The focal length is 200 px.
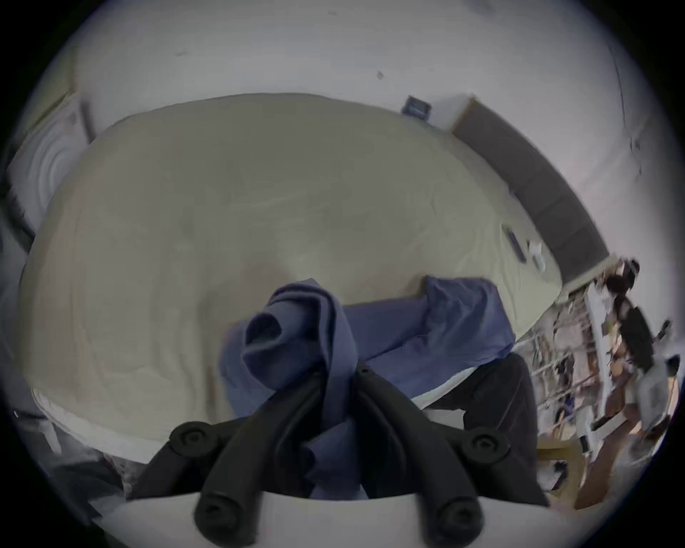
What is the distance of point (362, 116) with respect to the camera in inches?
26.04

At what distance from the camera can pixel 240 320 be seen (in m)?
0.219

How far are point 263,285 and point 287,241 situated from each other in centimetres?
7.5

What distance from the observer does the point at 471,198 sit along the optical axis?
0.543 m

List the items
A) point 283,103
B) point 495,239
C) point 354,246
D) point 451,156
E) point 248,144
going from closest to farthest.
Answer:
point 354,246 → point 248,144 → point 495,239 → point 283,103 → point 451,156

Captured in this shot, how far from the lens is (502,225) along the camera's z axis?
0.540 metres

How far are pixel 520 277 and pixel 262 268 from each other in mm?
664

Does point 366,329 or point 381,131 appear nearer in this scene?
point 366,329

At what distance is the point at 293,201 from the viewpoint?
325mm

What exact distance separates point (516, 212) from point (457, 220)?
0.494 metres

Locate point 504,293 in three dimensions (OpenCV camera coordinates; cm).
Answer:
(39.4, 4.6, 39.1)

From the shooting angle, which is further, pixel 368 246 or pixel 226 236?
pixel 368 246

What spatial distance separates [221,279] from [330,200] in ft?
0.744

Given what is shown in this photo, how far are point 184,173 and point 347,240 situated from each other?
0.362 meters

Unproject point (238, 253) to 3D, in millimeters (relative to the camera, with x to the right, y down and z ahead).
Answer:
(-145, -30, 256)

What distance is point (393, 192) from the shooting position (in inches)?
16.46

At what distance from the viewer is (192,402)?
0.518 feet

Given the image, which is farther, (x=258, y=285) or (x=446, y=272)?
(x=446, y=272)

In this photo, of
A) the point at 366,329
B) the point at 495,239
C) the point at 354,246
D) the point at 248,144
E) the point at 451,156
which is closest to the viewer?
the point at 366,329

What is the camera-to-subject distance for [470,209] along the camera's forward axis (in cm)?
50.4

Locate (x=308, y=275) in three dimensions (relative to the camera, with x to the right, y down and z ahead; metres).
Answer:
(-0.046, 0.001, 0.271)

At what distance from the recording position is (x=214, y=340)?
20.0 centimetres

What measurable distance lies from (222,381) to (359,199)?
367 millimetres
